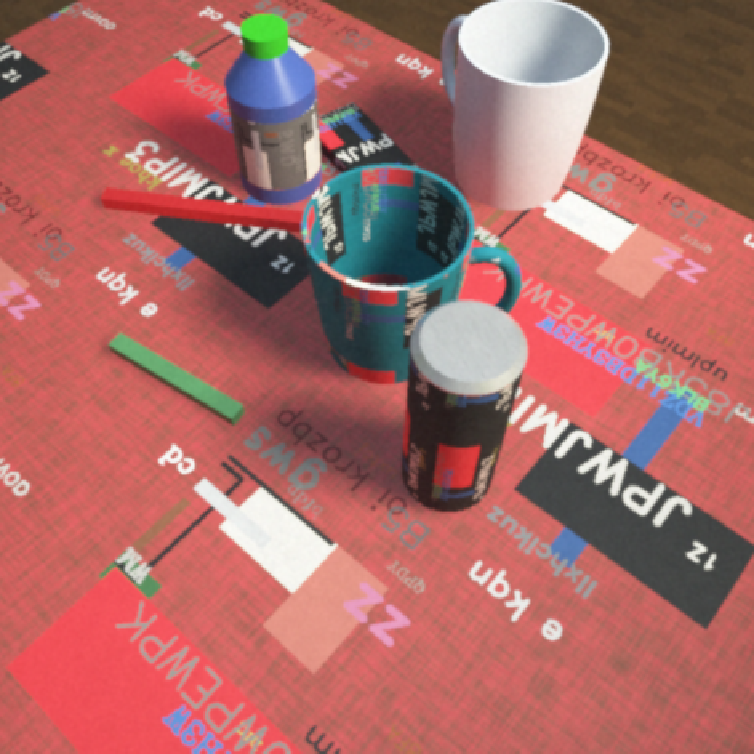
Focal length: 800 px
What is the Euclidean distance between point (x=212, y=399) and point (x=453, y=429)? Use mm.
178
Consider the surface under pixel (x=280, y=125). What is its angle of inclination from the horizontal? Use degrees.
90
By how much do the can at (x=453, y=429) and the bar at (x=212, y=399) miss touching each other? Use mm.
103
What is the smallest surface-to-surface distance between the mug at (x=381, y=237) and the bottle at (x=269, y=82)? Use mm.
92
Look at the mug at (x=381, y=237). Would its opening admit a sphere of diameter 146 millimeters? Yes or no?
no
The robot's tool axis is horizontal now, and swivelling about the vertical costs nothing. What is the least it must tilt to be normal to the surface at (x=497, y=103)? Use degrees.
1
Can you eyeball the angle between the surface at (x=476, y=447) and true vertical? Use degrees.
0
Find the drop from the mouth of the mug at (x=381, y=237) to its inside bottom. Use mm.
98
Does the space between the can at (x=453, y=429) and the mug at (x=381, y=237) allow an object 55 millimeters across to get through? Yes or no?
no
